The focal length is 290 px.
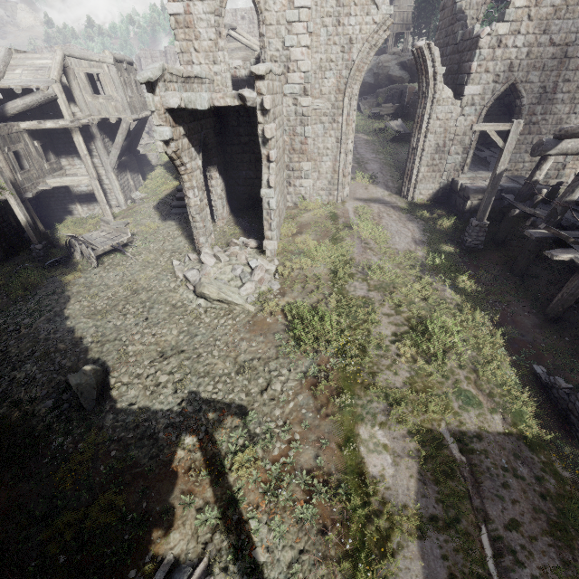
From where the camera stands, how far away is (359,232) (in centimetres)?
1353

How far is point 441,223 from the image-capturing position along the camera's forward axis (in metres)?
14.3

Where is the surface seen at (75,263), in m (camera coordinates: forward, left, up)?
(13.98, 10.34, 1.25)

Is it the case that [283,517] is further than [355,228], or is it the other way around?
[355,228]

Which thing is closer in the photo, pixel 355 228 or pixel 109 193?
pixel 355 228

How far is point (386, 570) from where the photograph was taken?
4.97m

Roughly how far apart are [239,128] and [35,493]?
50.0 feet

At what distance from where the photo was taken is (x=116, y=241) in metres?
13.4

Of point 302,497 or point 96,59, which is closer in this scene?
point 302,497

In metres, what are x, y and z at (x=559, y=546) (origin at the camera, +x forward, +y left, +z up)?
(5.12, -4.78, -4.56)

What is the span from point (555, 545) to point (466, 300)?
247 inches

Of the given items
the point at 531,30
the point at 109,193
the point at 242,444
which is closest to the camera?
the point at 242,444

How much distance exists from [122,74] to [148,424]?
19363 mm

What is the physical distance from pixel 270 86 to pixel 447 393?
11.2 meters

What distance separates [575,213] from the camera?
1088 cm

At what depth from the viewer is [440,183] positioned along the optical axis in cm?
1566

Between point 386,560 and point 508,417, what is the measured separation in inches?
170

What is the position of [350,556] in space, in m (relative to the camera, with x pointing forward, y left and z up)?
(5.21, -1.10, -4.81)

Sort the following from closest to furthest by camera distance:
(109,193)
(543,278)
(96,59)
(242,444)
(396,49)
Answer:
(242,444) → (543,278) → (96,59) → (109,193) → (396,49)

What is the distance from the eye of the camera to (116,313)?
10648mm

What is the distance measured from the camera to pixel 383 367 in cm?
811

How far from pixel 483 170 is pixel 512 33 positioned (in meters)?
5.99

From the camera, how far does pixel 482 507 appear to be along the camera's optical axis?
562 cm
